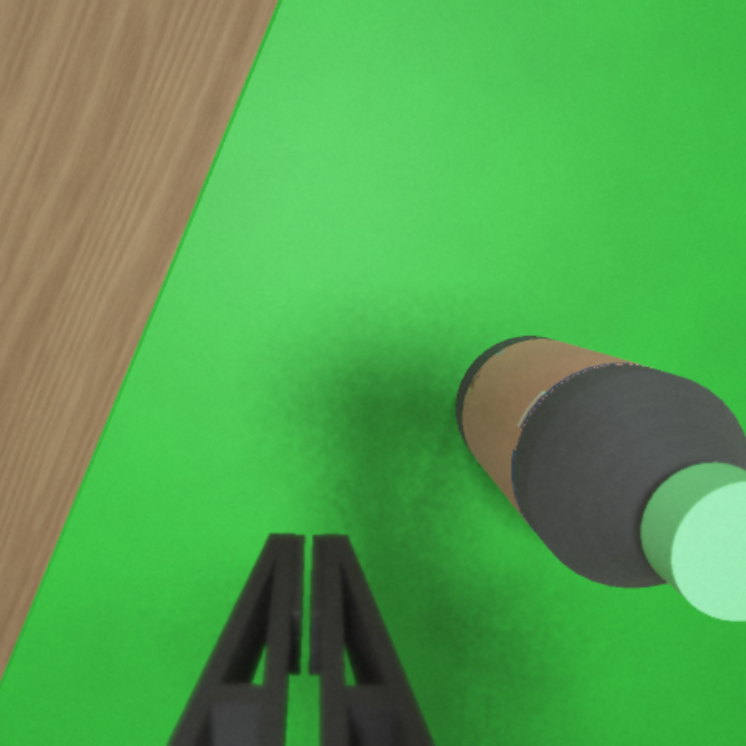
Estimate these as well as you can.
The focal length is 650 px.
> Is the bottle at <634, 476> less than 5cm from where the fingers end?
No
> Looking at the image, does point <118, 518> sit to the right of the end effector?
No
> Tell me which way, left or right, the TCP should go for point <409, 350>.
Right
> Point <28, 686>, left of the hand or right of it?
Left
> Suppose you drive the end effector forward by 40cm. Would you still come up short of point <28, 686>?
No
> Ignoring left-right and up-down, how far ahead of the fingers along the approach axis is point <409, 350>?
Around 17.8cm
